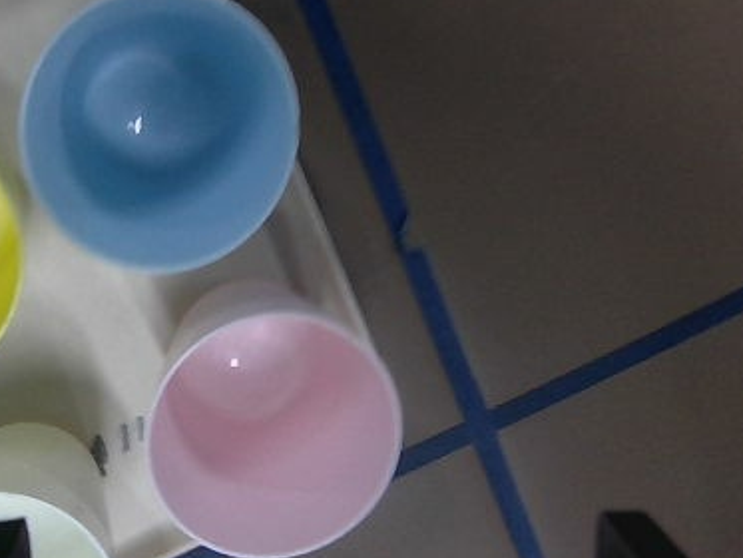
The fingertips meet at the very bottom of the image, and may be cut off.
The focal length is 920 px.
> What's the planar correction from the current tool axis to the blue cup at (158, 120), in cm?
4.2 left / 6.7 up
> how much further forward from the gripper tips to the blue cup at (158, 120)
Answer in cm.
18.1
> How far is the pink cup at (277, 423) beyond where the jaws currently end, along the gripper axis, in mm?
175
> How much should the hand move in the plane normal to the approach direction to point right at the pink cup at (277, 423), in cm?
0.1 right / 4.3 down
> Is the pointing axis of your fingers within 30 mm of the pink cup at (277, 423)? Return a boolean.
false
